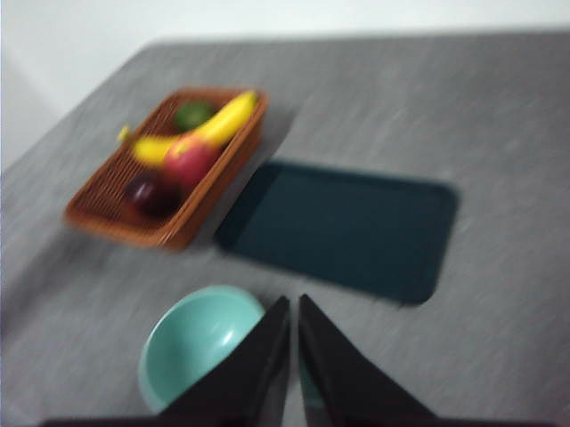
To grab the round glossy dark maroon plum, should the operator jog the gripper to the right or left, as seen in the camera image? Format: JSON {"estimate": "left"}
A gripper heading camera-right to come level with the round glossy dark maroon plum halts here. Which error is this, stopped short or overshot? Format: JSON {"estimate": "overshot"}
